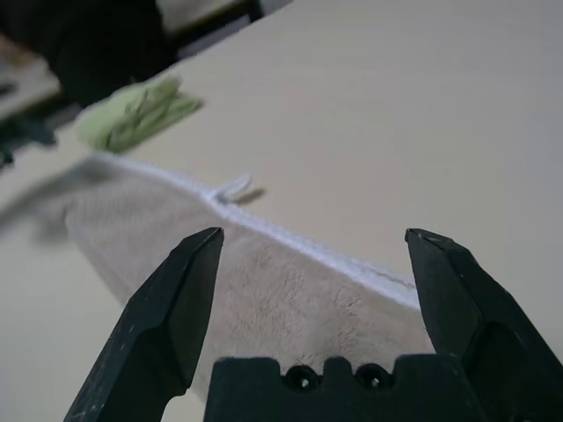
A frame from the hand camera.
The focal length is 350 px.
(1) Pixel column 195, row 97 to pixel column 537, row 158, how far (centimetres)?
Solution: 50.4 cm
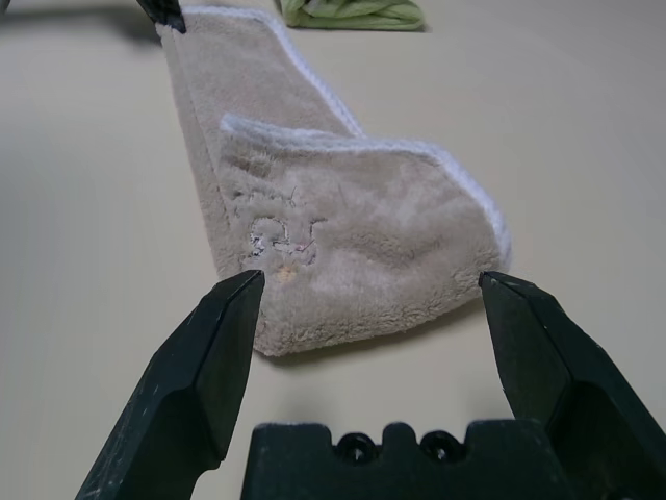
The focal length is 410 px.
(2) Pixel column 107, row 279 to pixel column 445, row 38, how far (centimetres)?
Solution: 45.4 cm
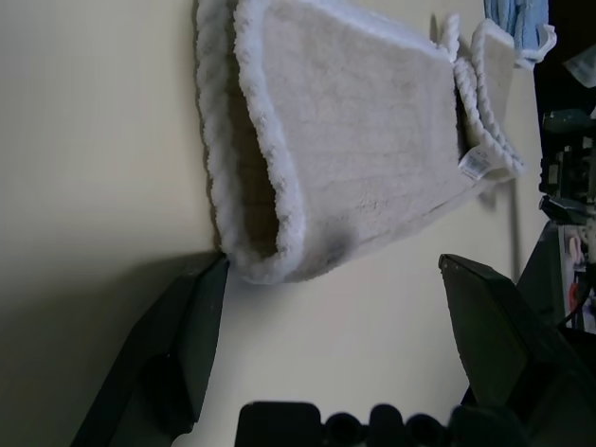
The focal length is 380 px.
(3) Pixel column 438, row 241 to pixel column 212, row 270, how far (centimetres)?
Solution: 22.7 cm
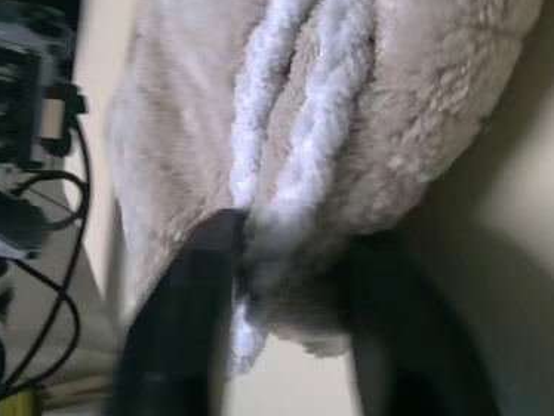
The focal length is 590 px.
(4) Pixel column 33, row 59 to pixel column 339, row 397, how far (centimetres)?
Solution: 20.6 cm
